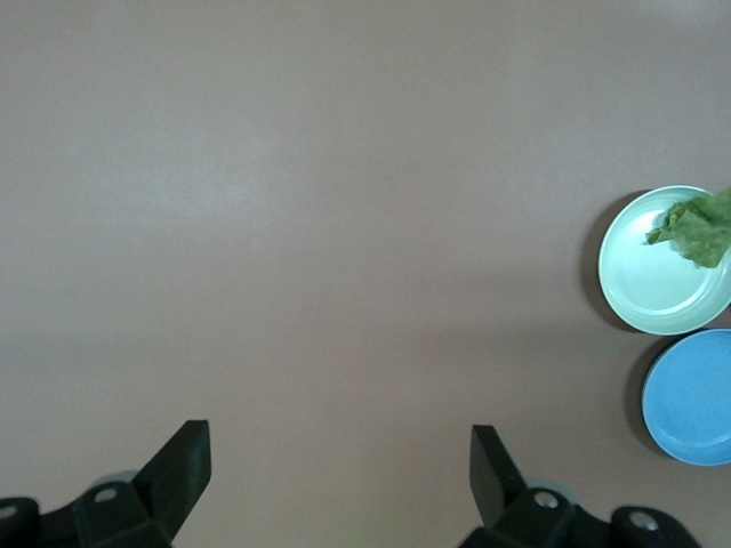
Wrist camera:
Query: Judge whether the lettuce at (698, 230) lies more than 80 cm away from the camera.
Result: no
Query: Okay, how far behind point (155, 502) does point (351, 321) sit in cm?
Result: 48.9 cm
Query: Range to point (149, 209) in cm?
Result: 57.8 cm
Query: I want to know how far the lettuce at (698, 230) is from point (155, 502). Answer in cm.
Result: 68.1 cm
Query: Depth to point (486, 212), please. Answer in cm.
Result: 59.0 cm
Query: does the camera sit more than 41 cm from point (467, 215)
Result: yes
